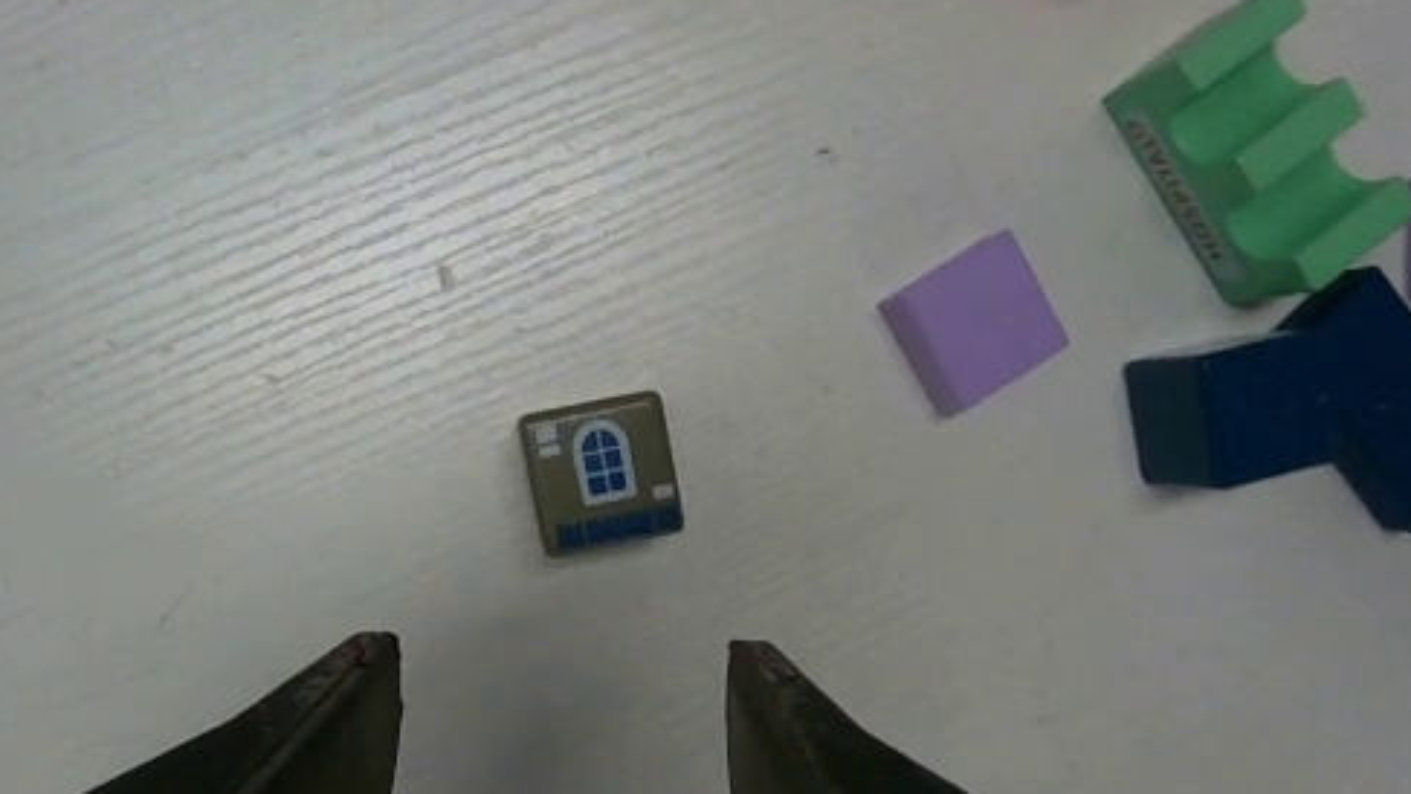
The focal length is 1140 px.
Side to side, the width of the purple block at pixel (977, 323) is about 3.2 centimeters.
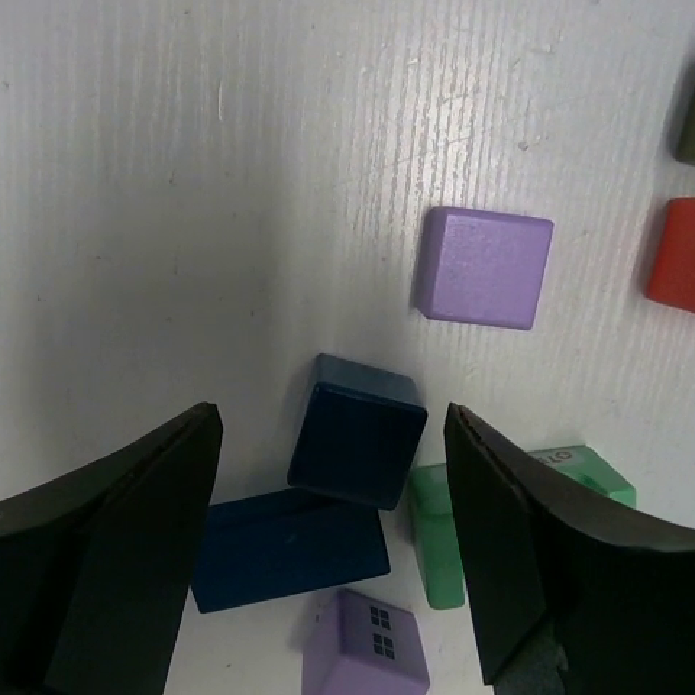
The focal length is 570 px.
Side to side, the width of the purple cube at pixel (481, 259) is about 3.2 centimeters.
